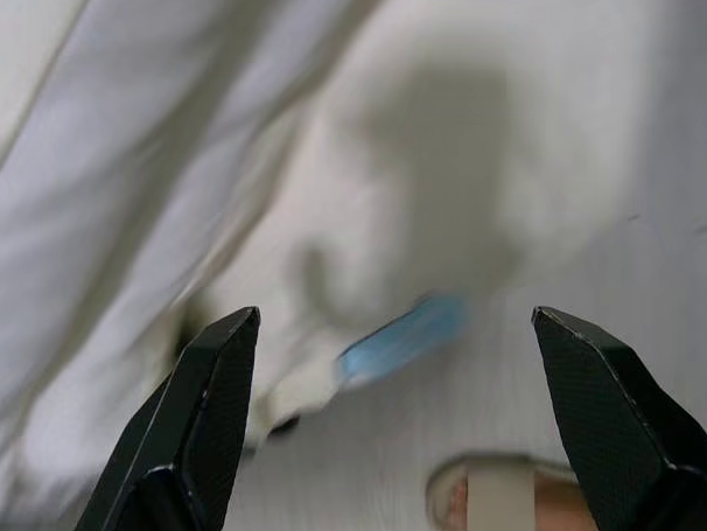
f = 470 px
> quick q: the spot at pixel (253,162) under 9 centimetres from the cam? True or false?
False
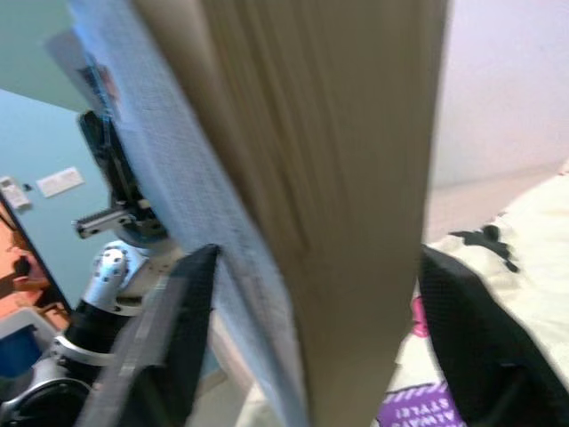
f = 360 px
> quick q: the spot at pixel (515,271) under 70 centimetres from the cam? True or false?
True
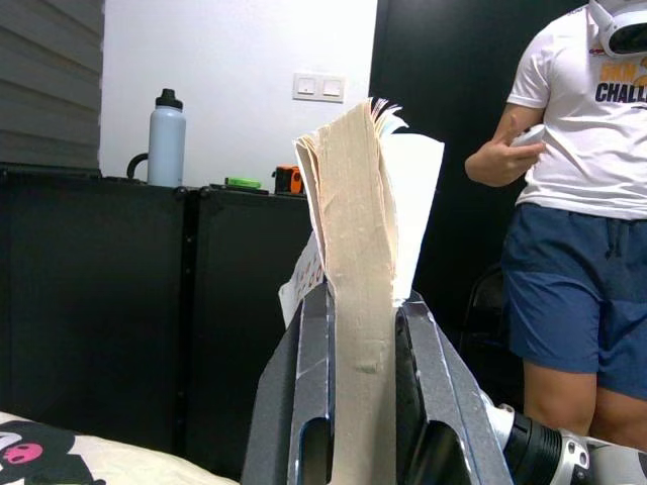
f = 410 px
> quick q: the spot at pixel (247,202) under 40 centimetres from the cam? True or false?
False
